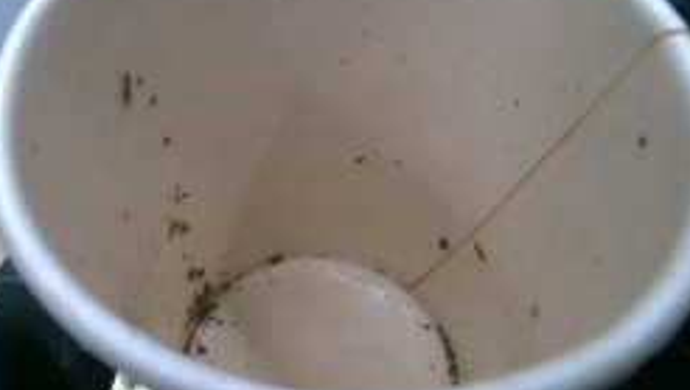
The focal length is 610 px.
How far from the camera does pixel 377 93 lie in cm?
12.6

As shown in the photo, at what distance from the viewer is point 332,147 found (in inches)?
5.66

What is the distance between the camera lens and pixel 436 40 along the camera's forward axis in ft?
0.35

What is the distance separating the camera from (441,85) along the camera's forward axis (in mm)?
113

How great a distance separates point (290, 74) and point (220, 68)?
17mm

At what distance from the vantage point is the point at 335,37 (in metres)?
0.11

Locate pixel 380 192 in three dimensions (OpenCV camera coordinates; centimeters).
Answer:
(0.8, -0.1, 15.2)

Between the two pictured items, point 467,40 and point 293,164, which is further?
point 293,164

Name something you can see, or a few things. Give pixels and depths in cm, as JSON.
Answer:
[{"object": "cup", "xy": [354, 192], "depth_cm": 15.6}]

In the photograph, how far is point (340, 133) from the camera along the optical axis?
139mm

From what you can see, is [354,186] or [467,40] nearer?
[467,40]

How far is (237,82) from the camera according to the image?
0.12 meters

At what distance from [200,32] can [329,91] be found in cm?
3.7

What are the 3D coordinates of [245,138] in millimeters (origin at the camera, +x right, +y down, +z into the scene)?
(-22, -12, 132)

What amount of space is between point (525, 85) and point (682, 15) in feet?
6.40

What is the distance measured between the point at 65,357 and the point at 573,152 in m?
0.07

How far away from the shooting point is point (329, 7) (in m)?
0.11
